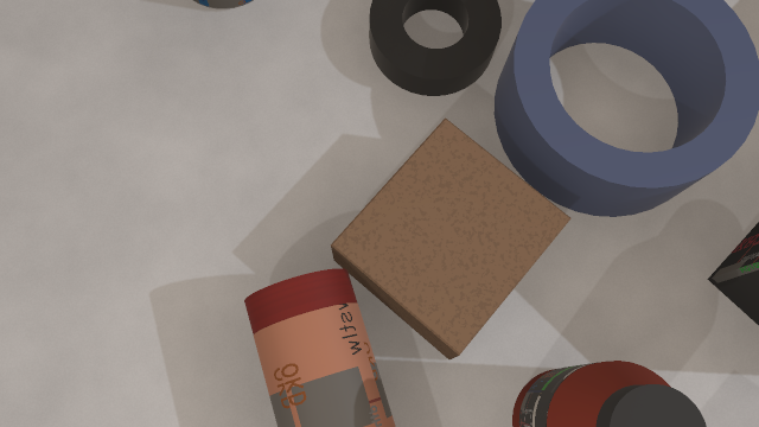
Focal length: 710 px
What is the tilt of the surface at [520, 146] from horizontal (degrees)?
approx. 90 deg

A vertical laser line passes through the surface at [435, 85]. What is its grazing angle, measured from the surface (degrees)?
approx. 0 deg

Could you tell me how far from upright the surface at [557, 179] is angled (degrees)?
approx. 0 deg

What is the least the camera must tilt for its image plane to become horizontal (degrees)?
approx. 15 deg

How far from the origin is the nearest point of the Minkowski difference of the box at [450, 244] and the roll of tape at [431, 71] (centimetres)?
approx. 2.6 cm

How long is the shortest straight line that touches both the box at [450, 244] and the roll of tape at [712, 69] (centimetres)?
approx. 1.4 cm

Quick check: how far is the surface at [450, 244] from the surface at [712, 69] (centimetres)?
approx. 14.3 cm

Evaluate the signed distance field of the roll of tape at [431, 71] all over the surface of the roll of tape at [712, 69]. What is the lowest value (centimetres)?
approx. 0.7 cm

